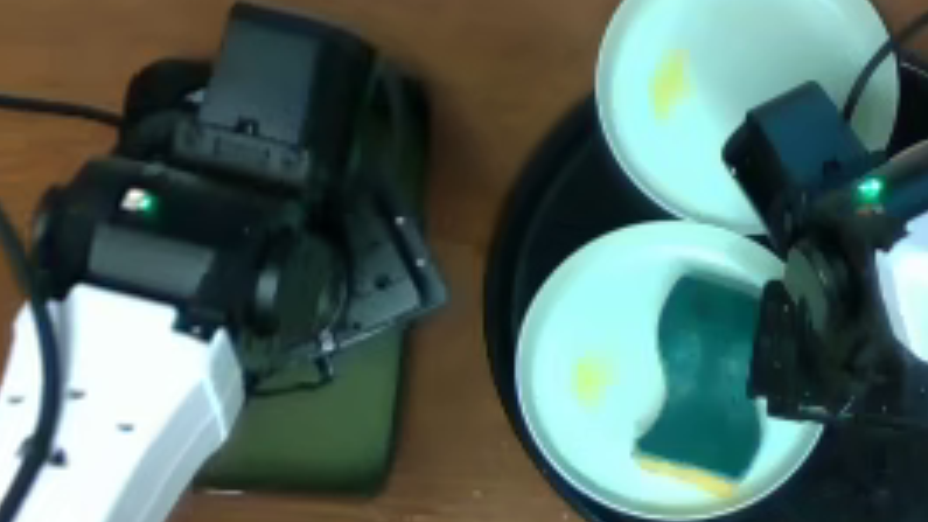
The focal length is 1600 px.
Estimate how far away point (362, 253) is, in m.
0.69
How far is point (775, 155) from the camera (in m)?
0.73
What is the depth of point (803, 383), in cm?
82.1
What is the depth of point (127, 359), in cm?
48.6
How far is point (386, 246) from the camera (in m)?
0.69
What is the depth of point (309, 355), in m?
0.69
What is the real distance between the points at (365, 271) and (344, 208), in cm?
2.9
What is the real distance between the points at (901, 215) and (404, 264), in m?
0.21
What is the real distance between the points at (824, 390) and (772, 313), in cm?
5.0
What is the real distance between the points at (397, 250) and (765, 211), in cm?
17.9
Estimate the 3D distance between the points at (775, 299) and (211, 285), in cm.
40.0
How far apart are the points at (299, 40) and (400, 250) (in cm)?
14.3
